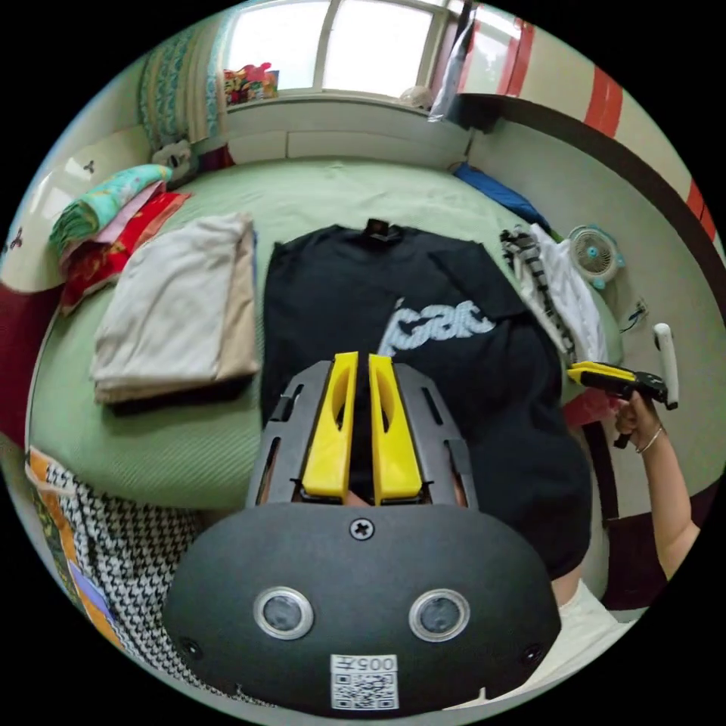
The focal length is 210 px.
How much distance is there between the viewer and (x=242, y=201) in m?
0.566

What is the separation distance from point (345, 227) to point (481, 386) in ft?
1.619

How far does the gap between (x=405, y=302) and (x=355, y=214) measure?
1.253 feet

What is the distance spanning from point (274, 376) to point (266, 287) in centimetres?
17.8

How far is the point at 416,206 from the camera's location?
64.2cm

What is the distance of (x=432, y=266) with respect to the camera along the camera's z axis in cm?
45.9

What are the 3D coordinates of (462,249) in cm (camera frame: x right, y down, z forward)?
(26.7, -32.9, 49.7)

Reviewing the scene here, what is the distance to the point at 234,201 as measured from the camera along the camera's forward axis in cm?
57.0

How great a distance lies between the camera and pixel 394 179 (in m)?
0.837

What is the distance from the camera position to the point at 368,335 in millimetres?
351

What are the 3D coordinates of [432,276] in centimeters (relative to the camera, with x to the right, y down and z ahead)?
(15.3, -21.1, 44.3)

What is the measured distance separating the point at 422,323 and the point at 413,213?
503mm

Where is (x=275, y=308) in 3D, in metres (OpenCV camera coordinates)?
(-0.157, -0.105, 0.344)

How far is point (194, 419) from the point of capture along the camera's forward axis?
0.253 meters

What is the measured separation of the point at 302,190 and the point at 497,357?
2.854 ft

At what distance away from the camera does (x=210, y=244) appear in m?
0.284

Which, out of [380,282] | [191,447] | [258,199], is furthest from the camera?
[258,199]

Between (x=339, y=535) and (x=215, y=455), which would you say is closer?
(x=339, y=535)

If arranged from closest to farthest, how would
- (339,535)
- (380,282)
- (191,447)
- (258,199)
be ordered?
(339,535) < (191,447) < (380,282) < (258,199)

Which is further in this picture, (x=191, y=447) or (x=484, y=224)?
(x=484, y=224)

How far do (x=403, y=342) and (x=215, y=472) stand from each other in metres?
0.357

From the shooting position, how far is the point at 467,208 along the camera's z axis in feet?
2.487

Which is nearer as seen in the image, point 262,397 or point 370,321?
point 262,397
